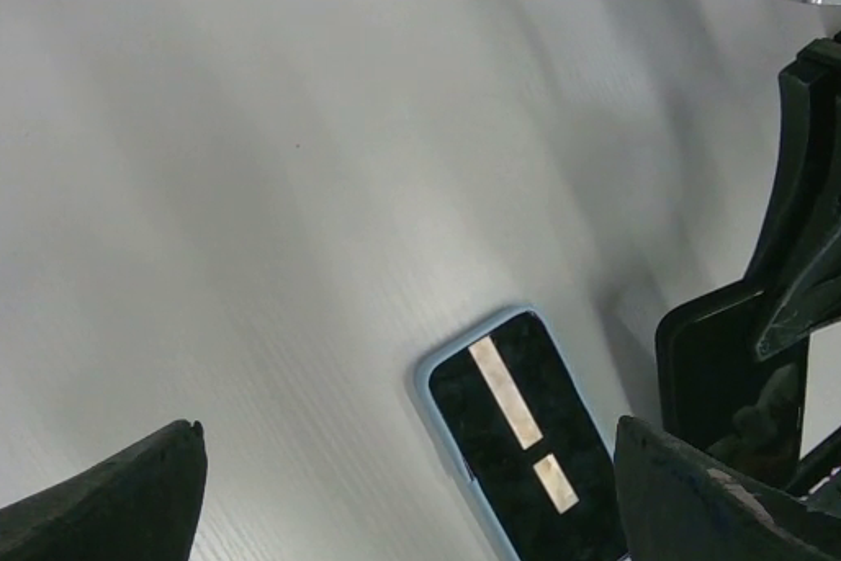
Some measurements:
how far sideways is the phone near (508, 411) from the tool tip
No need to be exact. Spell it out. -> Right forty-nine millimetres.
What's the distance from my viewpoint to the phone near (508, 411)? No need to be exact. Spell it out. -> Three hundred fifty millimetres.
